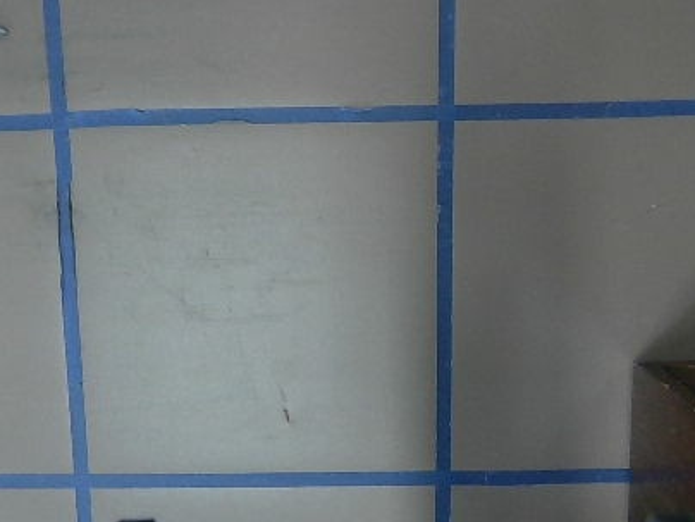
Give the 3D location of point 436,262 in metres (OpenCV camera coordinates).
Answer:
(0.056, 0.001, 0.508)

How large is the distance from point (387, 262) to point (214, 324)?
119mm

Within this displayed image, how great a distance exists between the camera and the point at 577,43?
1.596ft

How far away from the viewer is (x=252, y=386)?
1.709 feet

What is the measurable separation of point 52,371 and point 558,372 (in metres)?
0.329

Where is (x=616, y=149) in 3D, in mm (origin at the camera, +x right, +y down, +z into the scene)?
(168, -70, 496)

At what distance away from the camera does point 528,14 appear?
1.587ft

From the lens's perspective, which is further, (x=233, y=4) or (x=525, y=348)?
(x=525, y=348)

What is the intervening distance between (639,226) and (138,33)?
335mm

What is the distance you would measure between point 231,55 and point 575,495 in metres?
0.361

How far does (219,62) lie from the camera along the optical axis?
1.603 ft

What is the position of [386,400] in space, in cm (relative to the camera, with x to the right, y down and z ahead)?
(2.5, 9.1, 52.2)

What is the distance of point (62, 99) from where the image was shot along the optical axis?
0.492m

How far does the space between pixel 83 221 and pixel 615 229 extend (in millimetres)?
337

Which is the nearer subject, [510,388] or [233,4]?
[233,4]

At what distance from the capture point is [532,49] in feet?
1.598

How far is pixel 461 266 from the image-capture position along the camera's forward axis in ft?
1.667

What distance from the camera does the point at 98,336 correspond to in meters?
0.516

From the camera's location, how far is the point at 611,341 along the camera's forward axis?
51.5 centimetres

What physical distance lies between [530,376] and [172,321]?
0.234 metres
